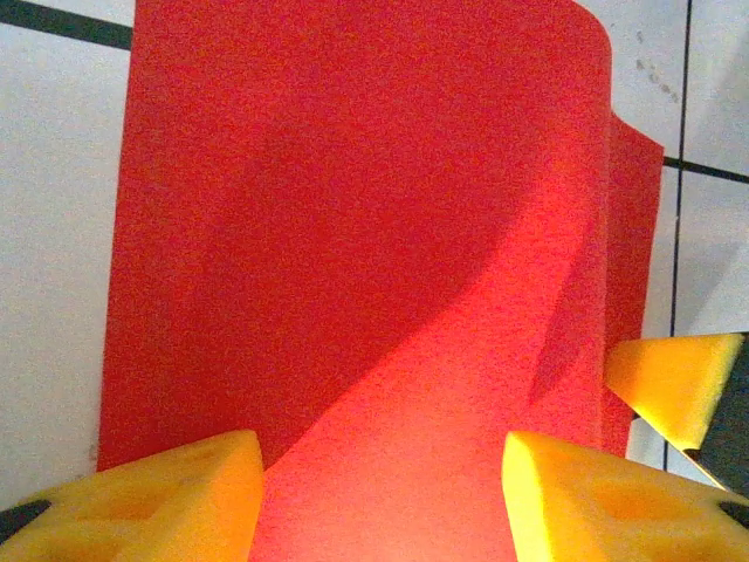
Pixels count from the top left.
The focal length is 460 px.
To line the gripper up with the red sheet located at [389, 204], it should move 2 millimetres to the right and 42 millimetres up.
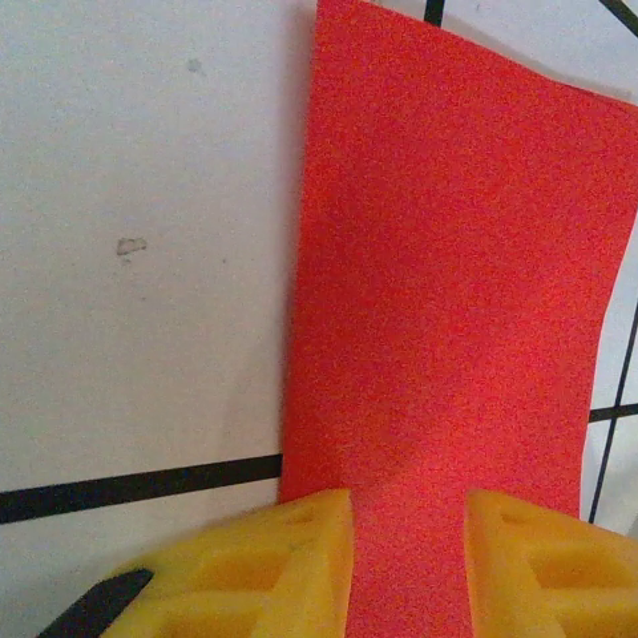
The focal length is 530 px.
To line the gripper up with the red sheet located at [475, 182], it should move 13 millimetres to the right and 52 millimetres up.
